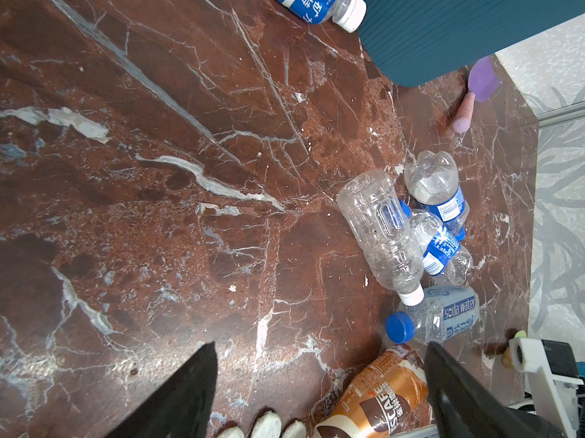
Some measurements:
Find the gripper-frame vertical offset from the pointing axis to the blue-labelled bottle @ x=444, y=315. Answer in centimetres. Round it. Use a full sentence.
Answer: The up/down offset of the blue-labelled bottle @ x=444, y=315 from the tool axis, in the gripper's frame, is 16 centimetres down.
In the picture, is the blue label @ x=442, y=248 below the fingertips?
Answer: No.
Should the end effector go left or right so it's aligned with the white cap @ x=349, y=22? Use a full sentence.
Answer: For alignment with the white cap @ x=349, y=22, the direction of travel is right.
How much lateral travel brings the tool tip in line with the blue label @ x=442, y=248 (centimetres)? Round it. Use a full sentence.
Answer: To line the gripper up with the blue label @ x=442, y=248, it needs to move 17 centimetres right.
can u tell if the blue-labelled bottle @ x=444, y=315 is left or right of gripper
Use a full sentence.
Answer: The side of the gripper that the blue-labelled bottle @ x=444, y=315 is on is the right.
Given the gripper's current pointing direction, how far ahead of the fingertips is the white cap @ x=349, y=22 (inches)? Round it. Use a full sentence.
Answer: In the gripper's forward direction, the gap from the tips to the white cap @ x=349, y=22 measures 10 inches.
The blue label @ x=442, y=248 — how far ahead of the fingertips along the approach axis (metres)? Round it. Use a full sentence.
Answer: Along the tool axis, the blue label @ x=442, y=248 sits beyond the tool tip by 0.22 metres.
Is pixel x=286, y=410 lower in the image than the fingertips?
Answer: Yes.
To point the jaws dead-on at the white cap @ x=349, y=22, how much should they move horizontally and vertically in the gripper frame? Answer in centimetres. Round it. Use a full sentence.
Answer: The sideways and vertical offset from the gripper's axis to the white cap @ x=349, y=22 is 4 centimetres right and 14 centimetres up.
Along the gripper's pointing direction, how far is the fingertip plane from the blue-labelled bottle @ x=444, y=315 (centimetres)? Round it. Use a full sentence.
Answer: Projected onto the approach axis, the distance from the fingertips to the blue-labelled bottle @ x=444, y=315 comes to 16 centimetres.
